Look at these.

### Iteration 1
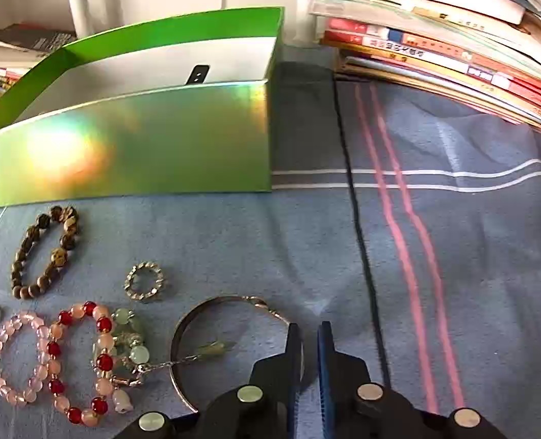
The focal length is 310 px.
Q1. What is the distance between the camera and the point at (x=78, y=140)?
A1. About 15.6 centimetres.

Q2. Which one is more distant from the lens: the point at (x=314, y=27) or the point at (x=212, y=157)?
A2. The point at (x=314, y=27).

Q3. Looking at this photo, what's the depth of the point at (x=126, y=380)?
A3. About 11.3 centimetres.


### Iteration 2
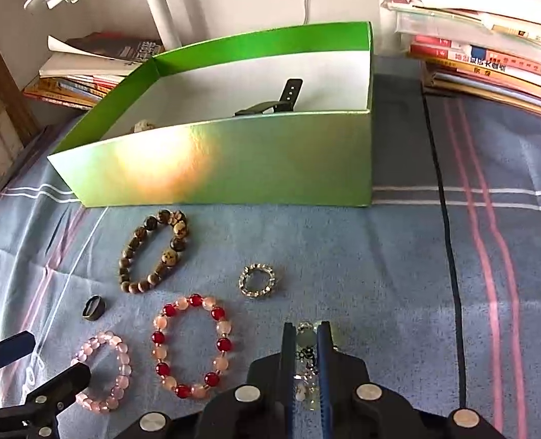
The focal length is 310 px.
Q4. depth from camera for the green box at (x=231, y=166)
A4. About 19.7 centimetres.

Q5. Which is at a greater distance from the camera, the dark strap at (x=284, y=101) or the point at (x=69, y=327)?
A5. The dark strap at (x=284, y=101).

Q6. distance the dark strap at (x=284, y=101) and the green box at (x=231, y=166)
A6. About 11.9 centimetres.

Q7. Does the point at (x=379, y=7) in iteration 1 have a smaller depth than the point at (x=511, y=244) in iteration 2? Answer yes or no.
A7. No.

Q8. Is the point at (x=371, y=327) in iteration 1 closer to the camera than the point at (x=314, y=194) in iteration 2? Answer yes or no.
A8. Yes.


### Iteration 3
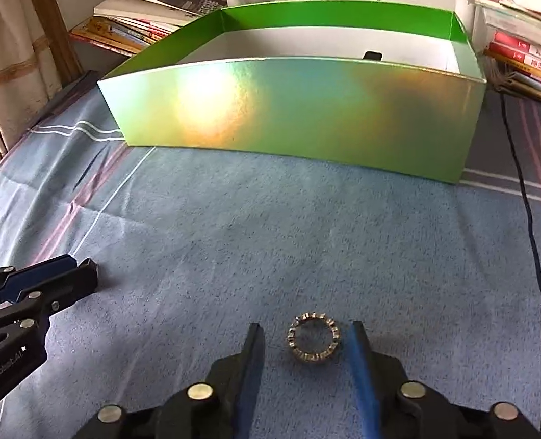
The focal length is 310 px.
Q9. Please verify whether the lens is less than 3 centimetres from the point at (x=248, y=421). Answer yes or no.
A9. No.

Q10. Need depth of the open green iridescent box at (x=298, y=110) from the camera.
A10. About 17.5 centimetres.

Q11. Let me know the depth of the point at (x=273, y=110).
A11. About 18.2 centimetres.

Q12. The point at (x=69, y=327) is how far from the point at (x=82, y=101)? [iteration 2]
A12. About 44.0 centimetres.

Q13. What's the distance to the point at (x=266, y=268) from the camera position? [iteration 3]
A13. About 15.5 centimetres.

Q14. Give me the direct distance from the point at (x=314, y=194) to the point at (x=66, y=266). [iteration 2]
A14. About 22.4 centimetres.

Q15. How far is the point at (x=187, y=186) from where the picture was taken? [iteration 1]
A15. About 18.6 centimetres.

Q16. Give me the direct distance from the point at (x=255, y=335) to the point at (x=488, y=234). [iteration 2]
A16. About 15.3 centimetres.

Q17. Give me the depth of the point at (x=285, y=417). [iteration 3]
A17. About 10.6 centimetres.

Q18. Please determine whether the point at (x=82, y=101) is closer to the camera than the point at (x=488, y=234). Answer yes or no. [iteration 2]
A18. No.

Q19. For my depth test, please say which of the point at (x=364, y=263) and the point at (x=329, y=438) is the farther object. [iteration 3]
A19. The point at (x=364, y=263).

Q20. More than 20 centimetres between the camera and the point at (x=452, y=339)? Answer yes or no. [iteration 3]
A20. No.

